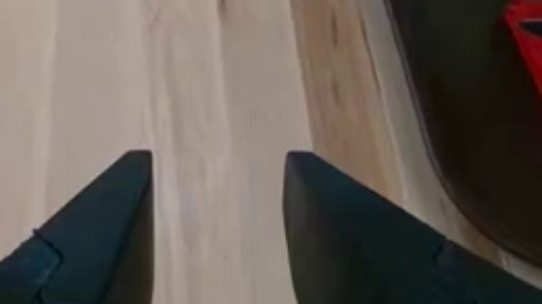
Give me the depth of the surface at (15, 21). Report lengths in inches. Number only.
13.5
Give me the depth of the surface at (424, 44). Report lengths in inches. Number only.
15.8
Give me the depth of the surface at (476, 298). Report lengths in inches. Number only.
2.7
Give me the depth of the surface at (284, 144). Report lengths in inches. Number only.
14.0
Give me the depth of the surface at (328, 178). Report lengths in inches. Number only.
3.8
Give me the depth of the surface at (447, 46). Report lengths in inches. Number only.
16.0
